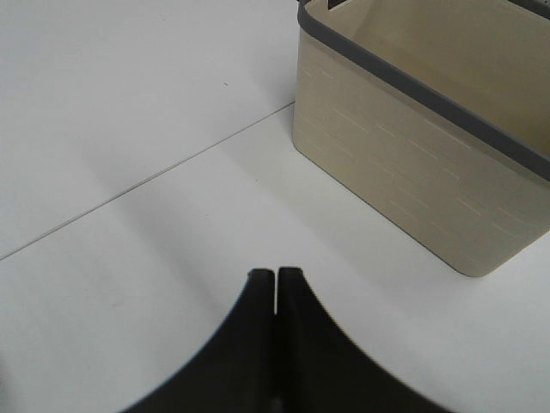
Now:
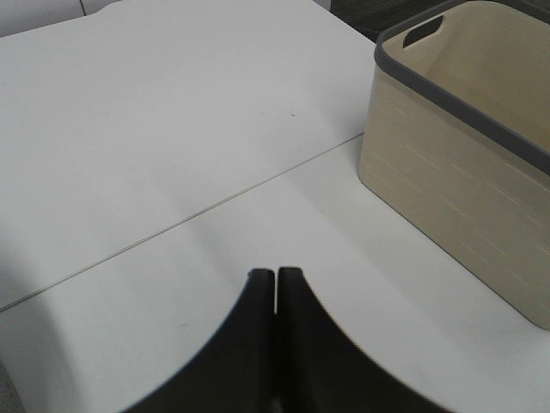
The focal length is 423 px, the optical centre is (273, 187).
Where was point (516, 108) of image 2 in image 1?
[441, 68]
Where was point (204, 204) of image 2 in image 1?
[134, 180]
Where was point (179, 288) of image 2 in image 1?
[109, 269]
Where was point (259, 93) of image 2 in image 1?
[188, 61]
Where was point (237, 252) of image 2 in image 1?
[171, 228]
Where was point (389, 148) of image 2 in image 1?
[319, 112]
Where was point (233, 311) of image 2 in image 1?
on the gripper
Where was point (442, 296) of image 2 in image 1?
[374, 254]
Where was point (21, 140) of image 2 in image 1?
out of view
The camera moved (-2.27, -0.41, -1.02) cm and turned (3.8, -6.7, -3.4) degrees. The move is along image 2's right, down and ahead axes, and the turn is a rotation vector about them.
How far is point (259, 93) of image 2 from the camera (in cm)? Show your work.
Same point in image 1: (188, 61)
Lens distortion: small
With the camera's turn undone = (188, 61) rotated by (-3.8, 6.7, 3.4) degrees = (246, 89)
Disparity in x = 246 - 259 = -13 px
Pixels from centre = 246 - 273 = -27 px
Depth = (focal length * move right - pixels from centre * move ahead) / disparity = (423 * (-2.27) - (-27) * (-1.02)) / (-13) = (-960.21 - 27.54) / (-13) = -987.75 / (-13) = 76.0 cm
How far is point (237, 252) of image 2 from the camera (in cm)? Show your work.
Same point in image 1: (171, 228)
Lens distortion: small
With the camera's turn undone = (171, 228) rotated by (-3.8, 6.7, 3.4) degrees = (218, 251)
Disparity in x = 218 - 237 = -19 px
Pixels from centre = 218 - 273 = -55 px
Depth = (focal length * move right - pixels from centre * move ahead) / disparity = (423 * (-2.27) - (-55) * (-1.02)) / (-19) = (-960.21 - 56.1) / (-19) = -1016.31 / (-19) = 53.5 cm
